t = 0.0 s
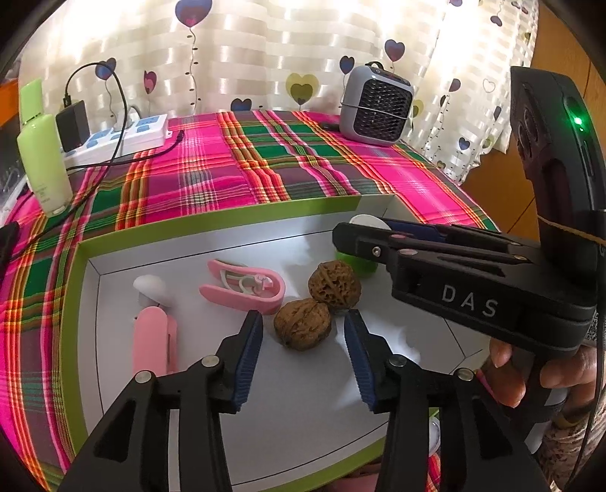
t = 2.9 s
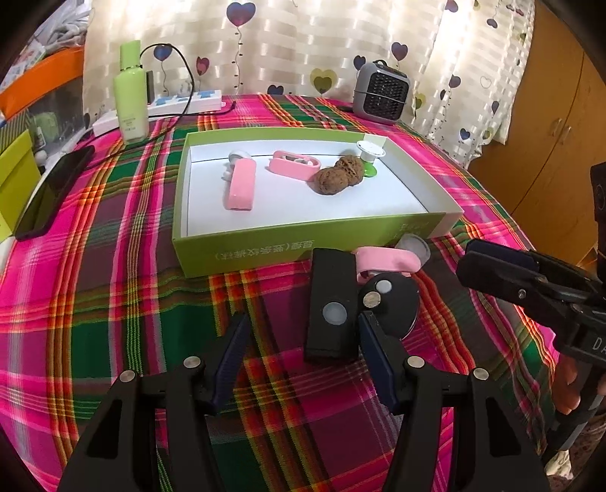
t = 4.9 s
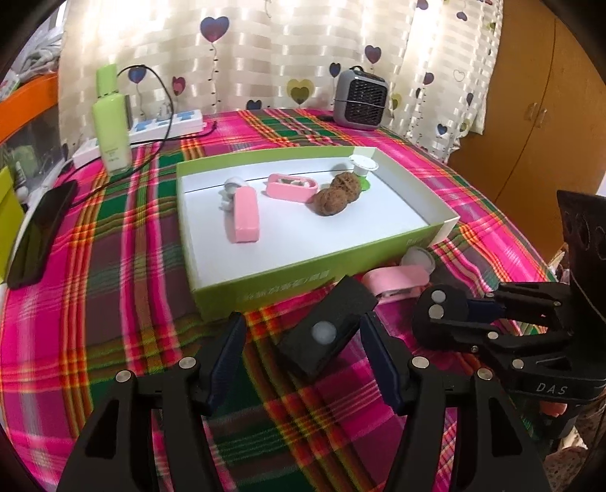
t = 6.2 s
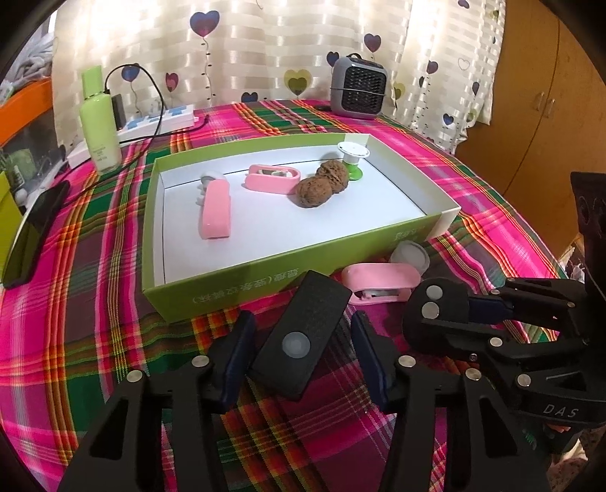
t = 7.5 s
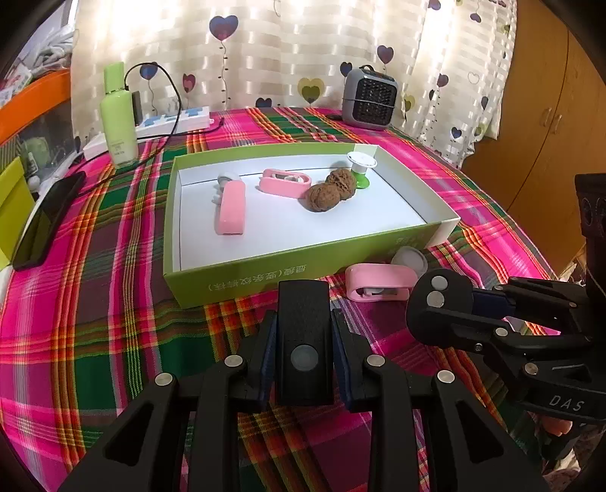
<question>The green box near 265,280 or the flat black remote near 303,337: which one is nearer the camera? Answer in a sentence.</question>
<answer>The flat black remote is closer.</answer>
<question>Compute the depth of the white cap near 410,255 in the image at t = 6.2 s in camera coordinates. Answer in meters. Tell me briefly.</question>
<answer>Somewhere near 0.149 meters.</answer>
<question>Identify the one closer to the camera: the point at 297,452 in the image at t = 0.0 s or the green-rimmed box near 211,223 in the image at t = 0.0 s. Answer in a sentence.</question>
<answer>The closer one is the point at 297,452 in the image at t = 0.0 s.</answer>
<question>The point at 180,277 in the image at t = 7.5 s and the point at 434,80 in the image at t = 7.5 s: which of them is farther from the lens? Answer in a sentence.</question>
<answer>The more distant is the point at 434,80 in the image at t = 7.5 s.</answer>
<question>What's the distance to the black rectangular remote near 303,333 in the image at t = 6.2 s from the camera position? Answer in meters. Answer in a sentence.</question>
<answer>It's roughly 0.104 meters from the lens.</answer>
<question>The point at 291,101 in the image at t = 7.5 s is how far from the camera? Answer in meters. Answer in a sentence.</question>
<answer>I'd estimate 0.509 meters.</answer>
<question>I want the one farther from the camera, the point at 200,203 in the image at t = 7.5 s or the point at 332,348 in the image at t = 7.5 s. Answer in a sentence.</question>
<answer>The point at 200,203 in the image at t = 7.5 s lies farther out.</answer>
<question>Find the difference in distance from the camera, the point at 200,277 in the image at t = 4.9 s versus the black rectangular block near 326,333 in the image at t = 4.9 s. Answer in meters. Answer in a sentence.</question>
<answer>It's 0.031 meters farther away.</answer>
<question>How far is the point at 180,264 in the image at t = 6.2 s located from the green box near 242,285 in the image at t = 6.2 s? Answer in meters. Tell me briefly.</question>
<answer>Somewhere around 0.058 meters.</answer>
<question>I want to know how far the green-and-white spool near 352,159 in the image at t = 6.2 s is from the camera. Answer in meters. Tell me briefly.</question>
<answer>Depth: 0.216 meters.</answer>
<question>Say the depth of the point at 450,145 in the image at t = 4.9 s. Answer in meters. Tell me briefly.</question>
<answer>Depth: 0.788 meters.</answer>
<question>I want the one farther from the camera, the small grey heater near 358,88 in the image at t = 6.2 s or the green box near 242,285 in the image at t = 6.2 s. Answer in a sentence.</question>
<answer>The small grey heater is deeper.</answer>
